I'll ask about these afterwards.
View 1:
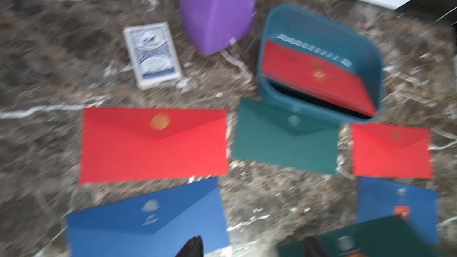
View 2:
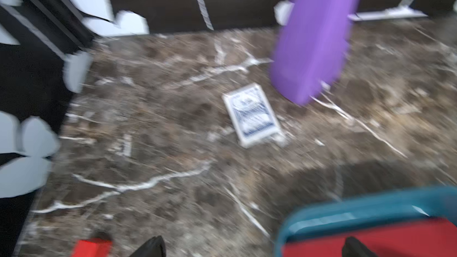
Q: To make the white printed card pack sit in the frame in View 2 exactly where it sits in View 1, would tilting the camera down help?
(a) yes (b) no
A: (a) yes
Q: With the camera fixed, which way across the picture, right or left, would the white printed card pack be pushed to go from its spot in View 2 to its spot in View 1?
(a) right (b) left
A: (b) left
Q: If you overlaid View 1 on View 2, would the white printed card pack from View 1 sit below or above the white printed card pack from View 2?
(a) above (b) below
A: (a) above
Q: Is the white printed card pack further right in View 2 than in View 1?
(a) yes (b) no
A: (a) yes
